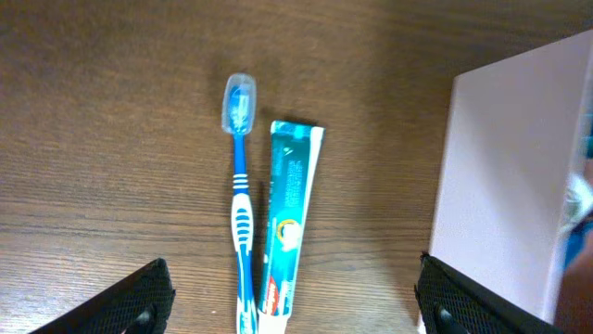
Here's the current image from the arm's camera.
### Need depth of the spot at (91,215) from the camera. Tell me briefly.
Around 196 millimetres.

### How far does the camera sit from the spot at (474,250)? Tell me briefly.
Roughly 175 millimetres.

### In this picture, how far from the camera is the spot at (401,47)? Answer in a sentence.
It's roughly 210 millimetres from the lens.

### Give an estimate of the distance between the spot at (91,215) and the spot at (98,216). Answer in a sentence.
The distance is about 5 millimetres.

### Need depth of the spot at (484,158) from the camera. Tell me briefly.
About 177 millimetres.

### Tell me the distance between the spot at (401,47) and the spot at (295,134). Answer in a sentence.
It's about 98 millimetres.

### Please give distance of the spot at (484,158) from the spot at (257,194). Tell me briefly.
~143 millimetres

